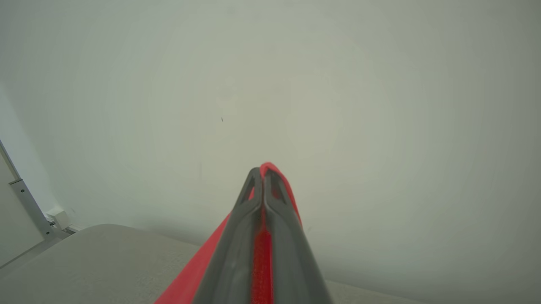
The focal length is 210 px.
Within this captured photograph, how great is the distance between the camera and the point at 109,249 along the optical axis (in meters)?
0.464

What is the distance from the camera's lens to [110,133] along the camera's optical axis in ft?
1.923

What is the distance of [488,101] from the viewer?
0.270 m

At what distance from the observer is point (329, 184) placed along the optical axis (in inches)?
16.01

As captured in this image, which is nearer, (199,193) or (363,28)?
(363,28)

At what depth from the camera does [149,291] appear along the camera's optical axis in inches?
13.40

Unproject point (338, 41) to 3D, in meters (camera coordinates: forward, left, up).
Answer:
(0.311, -0.108, 0.196)

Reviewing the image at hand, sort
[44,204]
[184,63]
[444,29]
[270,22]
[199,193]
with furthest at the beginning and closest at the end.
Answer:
1. [44,204]
2. [199,193]
3. [184,63]
4. [270,22]
5. [444,29]

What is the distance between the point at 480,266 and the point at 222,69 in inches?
24.22

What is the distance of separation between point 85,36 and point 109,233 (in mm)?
503

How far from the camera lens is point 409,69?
29.2cm

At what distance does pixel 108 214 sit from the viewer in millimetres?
767

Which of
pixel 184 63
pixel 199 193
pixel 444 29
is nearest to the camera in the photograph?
pixel 444 29

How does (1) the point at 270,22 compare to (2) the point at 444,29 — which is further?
(1) the point at 270,22

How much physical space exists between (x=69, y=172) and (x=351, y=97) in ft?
3.249

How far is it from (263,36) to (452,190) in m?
0.411

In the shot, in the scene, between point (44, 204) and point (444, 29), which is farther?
point (44, 204)

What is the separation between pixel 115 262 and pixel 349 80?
0.567 metres

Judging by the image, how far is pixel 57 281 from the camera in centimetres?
38.6

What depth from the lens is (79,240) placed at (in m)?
0.525

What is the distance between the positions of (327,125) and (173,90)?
343mm

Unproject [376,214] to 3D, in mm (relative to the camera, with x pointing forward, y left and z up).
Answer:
(395, -211, -89)

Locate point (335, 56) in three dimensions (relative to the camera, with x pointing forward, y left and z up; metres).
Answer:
(0.320, -0.107, 0.177)
